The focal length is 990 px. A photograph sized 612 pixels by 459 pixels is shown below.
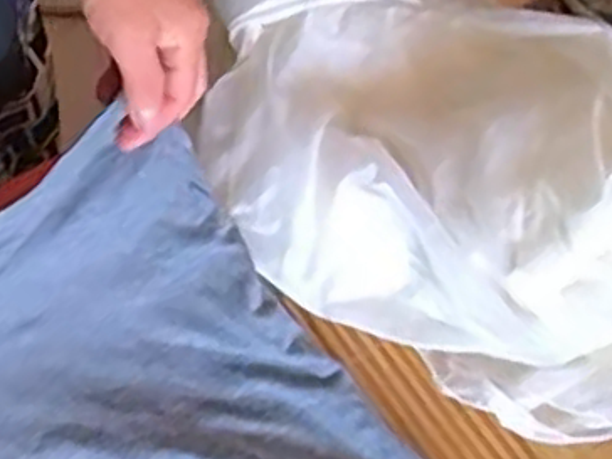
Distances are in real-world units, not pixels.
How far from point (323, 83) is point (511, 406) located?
0.689 ft

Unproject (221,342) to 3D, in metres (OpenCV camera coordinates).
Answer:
(-0.048, 0.063, 0.551)

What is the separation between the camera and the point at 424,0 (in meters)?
0.598

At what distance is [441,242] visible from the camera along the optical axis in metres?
0.523

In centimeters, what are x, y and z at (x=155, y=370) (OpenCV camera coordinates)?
(-8.5, 8.0, 55.0)

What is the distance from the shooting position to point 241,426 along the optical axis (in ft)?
1.778

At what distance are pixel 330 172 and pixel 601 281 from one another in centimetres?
14.7

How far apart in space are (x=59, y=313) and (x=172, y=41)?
0.170m

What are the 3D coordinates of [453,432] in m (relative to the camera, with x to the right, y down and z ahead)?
(0.083, 0.117, 0.582)

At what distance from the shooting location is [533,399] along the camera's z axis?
1.814 ft

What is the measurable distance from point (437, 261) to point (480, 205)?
0.126 feet

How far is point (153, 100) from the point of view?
1.583ft

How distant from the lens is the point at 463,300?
0.529 m

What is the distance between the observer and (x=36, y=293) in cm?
53.8

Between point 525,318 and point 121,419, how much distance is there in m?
0.218

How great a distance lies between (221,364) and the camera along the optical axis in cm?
55.6

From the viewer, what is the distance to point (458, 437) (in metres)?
0.582
